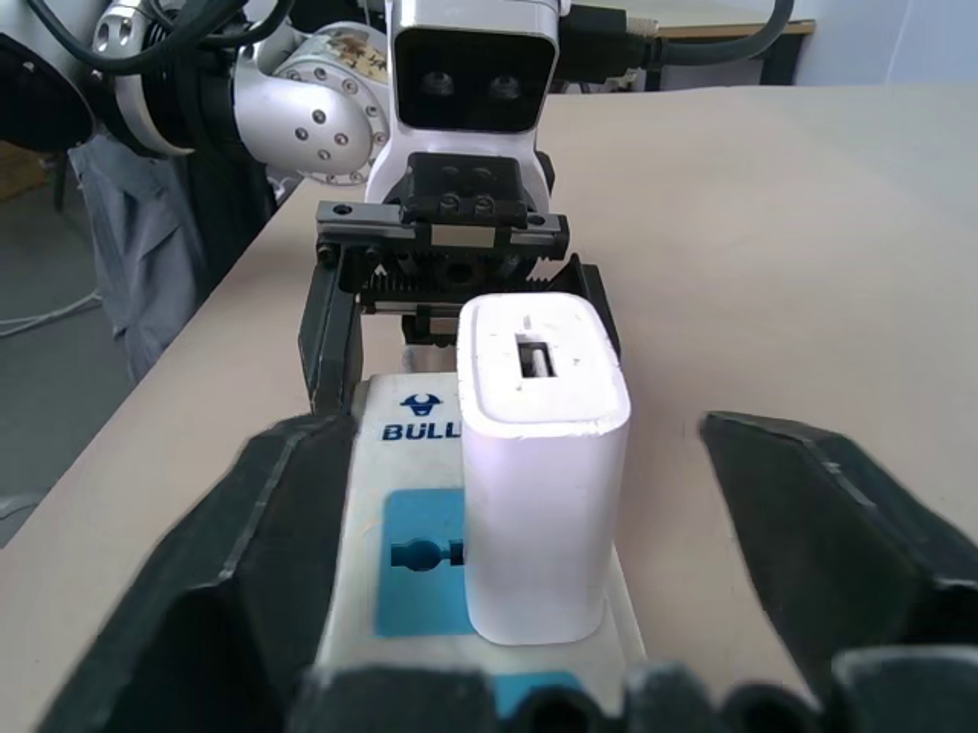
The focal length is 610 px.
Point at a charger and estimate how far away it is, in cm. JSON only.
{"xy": [541, 458], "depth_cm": 9.0}
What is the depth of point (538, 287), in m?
0.198
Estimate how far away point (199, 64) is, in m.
0.251
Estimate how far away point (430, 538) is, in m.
0.123
